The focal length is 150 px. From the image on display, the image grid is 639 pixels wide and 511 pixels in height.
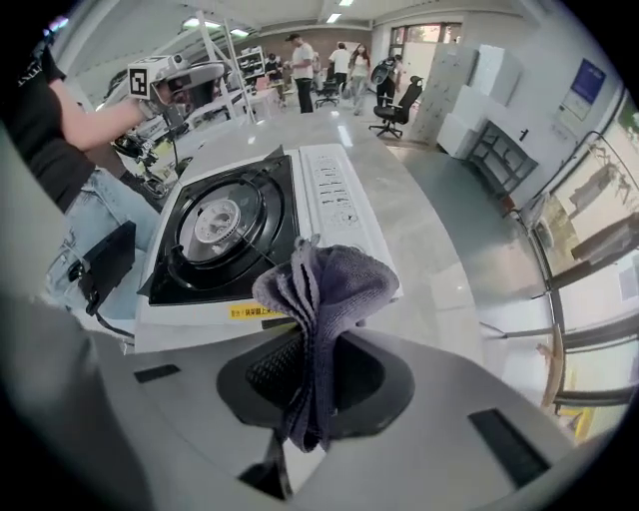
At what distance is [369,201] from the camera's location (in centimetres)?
27.6

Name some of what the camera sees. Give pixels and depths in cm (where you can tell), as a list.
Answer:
- round burner [220, 222]: 17.4 cm
- cloth [324, 283]

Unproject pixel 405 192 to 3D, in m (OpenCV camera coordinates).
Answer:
(0.183, -0.127, 0.287)

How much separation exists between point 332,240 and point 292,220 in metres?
0.051

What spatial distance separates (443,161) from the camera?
4.904 feet

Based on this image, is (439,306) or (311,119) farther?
(311,119)

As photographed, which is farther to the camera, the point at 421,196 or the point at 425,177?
the point at 425,177

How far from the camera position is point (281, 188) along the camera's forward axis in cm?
19.0

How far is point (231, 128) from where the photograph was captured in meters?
1.320

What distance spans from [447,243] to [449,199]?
61.55 inches

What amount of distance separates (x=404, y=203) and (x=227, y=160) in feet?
1.626

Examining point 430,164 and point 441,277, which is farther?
point 430,164

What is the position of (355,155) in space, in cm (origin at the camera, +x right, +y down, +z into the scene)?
(9.1, -24.7, 34.4)

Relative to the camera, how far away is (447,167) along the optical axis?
1438 millimetres

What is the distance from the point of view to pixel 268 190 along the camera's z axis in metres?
0.190

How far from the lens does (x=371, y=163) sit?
1.080 ft

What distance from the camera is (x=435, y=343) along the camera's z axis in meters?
0.168

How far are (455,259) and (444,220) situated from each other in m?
1.310
